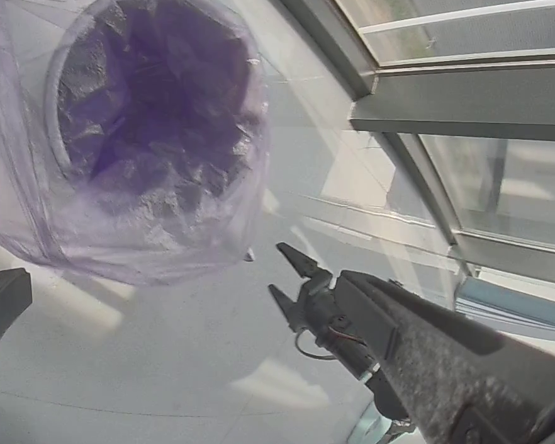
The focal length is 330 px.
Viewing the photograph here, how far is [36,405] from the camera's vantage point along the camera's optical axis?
48.1 cm

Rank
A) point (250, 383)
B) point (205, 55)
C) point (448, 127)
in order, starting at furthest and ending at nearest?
point (250, 383)
point (448, 127)
point (205, 55)

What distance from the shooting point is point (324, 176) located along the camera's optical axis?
859 mm

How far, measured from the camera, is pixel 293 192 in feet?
2.572

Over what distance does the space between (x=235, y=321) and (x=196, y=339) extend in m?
0.103

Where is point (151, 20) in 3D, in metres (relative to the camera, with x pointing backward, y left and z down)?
(-0.254, 0.112, -0.189)

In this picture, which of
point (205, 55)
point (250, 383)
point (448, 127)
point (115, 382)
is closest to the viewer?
point (205, 55)

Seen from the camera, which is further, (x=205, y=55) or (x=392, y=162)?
(x=392, y=162)

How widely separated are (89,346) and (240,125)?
0.473 m

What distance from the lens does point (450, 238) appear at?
1919 mm

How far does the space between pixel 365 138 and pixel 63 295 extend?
2.853 ft

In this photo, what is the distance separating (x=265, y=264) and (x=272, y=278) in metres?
0.052

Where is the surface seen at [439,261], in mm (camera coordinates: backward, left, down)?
(-1935, -926, 257)

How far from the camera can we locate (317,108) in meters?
0.779

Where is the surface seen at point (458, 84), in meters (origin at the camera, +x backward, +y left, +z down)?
(-0.720, -0.444, -0.286)

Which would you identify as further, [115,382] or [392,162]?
[392,162]

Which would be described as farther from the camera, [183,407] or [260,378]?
[260,378]

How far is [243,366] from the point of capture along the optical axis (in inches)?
33.29

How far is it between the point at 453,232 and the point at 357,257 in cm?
102.0

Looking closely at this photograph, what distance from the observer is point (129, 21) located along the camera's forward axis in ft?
0.768

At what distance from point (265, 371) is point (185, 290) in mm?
430

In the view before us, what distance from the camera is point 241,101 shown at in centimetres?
33.5

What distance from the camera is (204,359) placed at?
2.421ft
